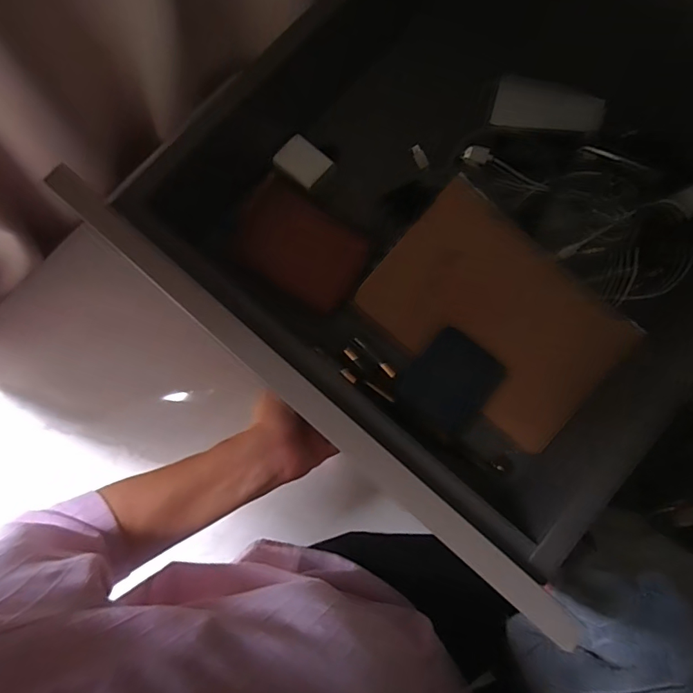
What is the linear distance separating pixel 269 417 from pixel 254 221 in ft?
0.56

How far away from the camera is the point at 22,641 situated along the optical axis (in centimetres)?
16.5

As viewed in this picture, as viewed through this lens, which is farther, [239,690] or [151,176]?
[151,176]

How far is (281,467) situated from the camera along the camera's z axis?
399mm

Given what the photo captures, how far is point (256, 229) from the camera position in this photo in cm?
41.1

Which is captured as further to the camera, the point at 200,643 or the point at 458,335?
the point at 458,335

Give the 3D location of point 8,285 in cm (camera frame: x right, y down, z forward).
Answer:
(-45.1, -8.1, 62.7)

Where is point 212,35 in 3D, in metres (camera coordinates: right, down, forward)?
(-0.154, -0.355, 0.538)

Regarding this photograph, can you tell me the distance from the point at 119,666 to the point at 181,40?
1.929ft

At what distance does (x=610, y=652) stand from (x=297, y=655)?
11.88 inches

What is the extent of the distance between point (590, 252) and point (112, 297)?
21.87 inches

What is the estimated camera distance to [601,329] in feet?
1.31

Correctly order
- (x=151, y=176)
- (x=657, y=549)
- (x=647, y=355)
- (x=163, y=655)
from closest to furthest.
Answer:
(x=163, y=655) → (x=151, y=176) → (x=647, y=355) → (x=657, y=549)

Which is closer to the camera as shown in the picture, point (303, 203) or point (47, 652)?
point (47, 652)

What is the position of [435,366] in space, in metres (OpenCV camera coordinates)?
(0.076, 0.017, 0.401)

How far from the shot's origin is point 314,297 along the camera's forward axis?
415mm

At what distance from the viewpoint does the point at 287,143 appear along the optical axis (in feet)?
1.39

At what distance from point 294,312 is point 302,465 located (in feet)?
0.45

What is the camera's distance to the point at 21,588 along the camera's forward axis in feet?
0.67

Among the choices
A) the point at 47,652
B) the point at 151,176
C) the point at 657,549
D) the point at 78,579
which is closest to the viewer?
the point at 47,652

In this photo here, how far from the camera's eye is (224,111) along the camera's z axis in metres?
0.35

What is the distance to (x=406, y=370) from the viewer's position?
1.321 ft

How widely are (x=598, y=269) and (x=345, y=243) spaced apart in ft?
0.73
